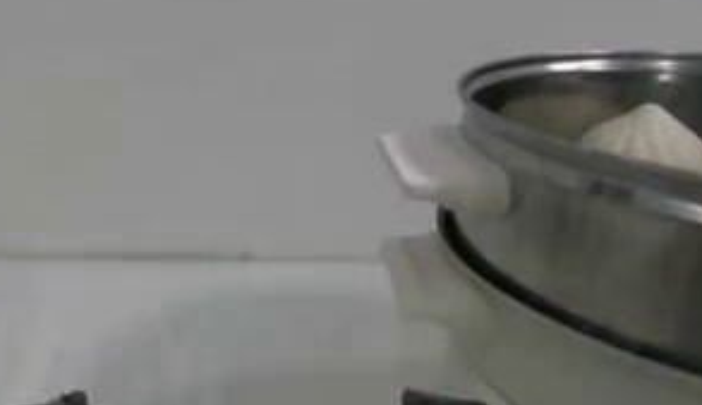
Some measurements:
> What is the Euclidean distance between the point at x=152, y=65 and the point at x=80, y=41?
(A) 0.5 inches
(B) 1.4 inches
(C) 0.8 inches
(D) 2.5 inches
D
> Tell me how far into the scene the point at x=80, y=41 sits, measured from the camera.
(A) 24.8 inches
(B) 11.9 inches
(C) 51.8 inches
A
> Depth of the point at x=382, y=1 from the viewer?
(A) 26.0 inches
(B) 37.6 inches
A
